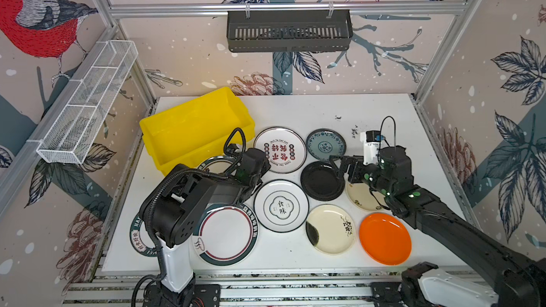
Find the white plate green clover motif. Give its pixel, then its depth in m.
(281, 206), 0.912 m
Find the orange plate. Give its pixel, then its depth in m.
(386, 239), 0.839 m
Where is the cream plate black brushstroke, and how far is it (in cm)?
(330, 229), 86.6 cm
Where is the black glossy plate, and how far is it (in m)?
(318, 181), 0.968 m
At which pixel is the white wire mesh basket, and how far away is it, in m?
(99, 79), 0.873 m
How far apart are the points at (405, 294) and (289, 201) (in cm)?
39.4
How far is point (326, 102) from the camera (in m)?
1.24
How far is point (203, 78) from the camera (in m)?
1.22
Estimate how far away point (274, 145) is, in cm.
106.2
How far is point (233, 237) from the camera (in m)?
0.85
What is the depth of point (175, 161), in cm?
93.0
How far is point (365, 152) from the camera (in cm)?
75.3
